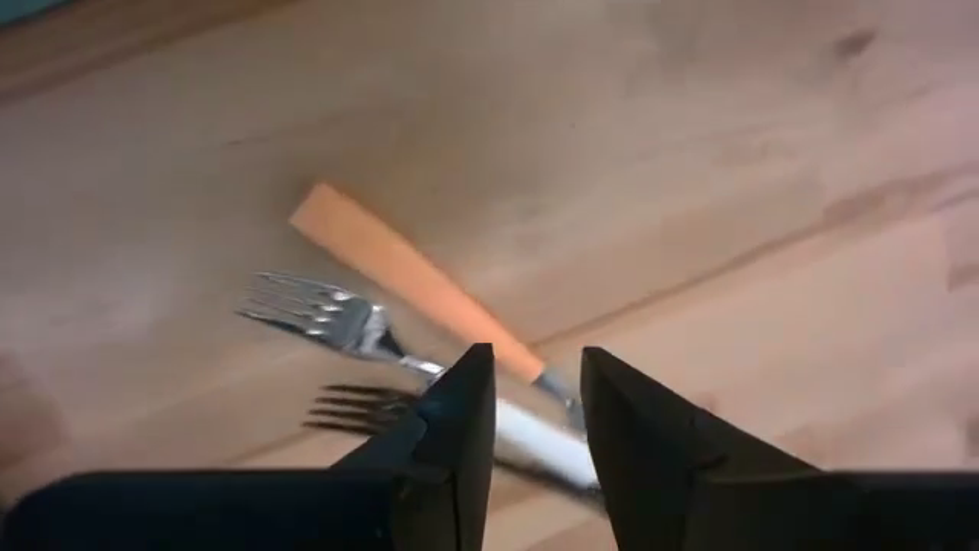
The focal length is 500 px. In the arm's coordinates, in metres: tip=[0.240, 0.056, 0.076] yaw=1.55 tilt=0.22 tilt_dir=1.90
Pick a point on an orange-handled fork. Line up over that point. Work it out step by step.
Orange-handled fork: pixel (409, 276)
Spot straight below the gripper: (474, 270)
Error right in the picture: about -0.024 m
Error up in the picture: about 0.001 m
Picture right, in the arm's axes = (cos(yaw), sin(yaw)) = (cos(1.55), sin(1.55)) = (0.021, 1.000)
Picture up, in the arm's axes = (-sin(yaw), cos(yaw)) = (-1.000, 0.021)
Move = error right * picture right + error up * picture up = -0.024 * (0.021, 1.000) + 0.001 * (-1.000, 0.021) = (-0.002, -0.024) m
Target = tip + move = (0.240, 0.056) + (-0.002, -0.024) = (0.238, 0.032) m
Distance to move = sqrt((-0.002)^2 + (-0.024)^2) = 0.024 m
Lined up before the move (within 0.02 m)? 0.024 >= 0.02, so no
